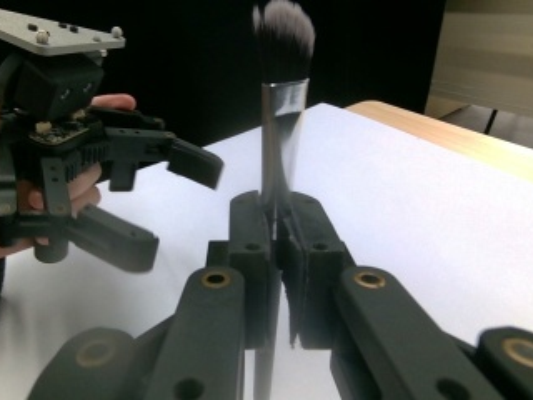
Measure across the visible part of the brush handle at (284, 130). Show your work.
True size ~ 3.4 cm
Edges: (284, 82), (284, 214)
Size in pixels = 214 - 82 = 132 px
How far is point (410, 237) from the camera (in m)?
0.316
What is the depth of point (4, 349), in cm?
28.8
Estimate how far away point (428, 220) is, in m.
0.328
